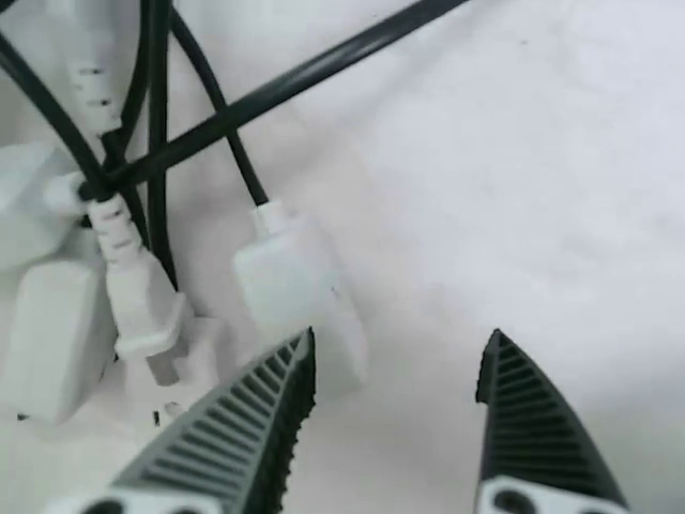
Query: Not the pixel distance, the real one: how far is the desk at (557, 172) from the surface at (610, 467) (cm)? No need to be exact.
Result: roughly 12 cm
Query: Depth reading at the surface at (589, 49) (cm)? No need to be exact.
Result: roughly 12 cm
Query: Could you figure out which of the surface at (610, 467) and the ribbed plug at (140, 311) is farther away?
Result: the surface at (610, 467)
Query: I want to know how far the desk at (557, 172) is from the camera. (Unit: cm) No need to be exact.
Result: roughly 14 cm
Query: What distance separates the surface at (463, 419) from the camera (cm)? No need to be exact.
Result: roughly 18 cm
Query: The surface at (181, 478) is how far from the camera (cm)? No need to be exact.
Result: roughly 8 cm
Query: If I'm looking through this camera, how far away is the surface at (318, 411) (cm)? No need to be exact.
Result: roughly 18 cm
